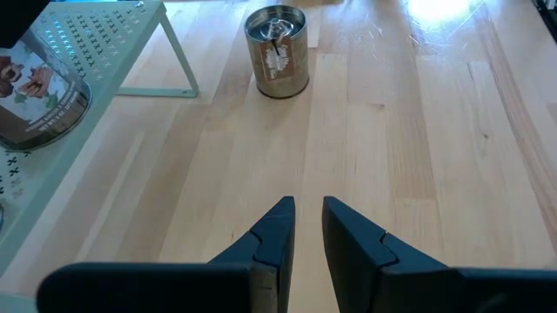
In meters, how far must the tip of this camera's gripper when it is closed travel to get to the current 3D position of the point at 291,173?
0.218

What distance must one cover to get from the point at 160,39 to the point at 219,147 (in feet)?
0.913

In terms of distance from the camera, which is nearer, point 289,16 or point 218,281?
point 218,281

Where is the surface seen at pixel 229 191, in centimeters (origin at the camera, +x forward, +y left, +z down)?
(32.3, 5.9, 3.7)

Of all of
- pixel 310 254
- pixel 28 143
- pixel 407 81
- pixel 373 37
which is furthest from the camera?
pixel 373 37

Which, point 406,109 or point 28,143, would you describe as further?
point 406,109

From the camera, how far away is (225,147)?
1.170 ft

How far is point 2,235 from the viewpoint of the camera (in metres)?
0.170

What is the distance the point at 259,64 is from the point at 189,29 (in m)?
0.243

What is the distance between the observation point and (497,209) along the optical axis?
0.919ft

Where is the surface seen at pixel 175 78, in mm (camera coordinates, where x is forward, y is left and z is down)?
(438, 165, -126)

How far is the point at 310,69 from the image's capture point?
0.416 m

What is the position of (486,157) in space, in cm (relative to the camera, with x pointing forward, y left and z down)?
(31.1, -22.8, -0.2)

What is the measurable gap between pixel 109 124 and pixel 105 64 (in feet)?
0.582

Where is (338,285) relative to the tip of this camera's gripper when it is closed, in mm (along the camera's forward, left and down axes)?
(-26, -7, 19)

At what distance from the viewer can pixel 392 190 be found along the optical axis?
0.991ft

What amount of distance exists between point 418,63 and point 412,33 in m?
0.068

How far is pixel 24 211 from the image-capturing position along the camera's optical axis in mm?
178

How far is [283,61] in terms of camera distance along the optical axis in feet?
1.078

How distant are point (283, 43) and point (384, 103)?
0.503 ft

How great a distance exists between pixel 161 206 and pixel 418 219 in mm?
279

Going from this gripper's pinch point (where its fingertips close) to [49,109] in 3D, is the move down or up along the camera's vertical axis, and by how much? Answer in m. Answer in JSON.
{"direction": "up", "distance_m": 0.054}

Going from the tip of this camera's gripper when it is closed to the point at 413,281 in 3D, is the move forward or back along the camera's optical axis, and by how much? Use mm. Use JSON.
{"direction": "back", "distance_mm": 65}

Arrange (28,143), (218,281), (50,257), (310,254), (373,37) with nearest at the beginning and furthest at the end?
(218,281) → (28,143) → (310,254) → (50,257) → (373,37)

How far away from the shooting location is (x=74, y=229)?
1.045 feet

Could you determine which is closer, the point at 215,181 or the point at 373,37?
the point at 215,181

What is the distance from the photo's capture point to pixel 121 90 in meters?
0.435
